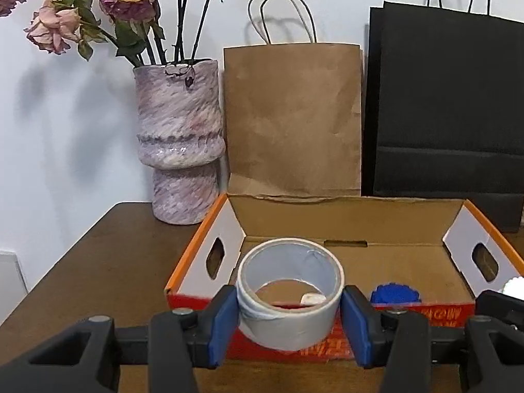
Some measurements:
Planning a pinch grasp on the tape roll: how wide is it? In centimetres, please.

Probably around 4.1 centimetres.

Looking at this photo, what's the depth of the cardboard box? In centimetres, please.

Around 50.3 centimetres.

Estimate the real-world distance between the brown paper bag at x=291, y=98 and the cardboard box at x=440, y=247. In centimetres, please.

That's roughly 30.0 centimetres.

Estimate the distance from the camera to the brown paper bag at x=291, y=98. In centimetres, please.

Looks like 54.8 centimetres.

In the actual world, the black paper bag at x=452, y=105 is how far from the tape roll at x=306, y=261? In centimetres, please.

The distance is about 42.0 centimetres.

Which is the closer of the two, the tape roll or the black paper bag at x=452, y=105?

The tape roll, it seems.

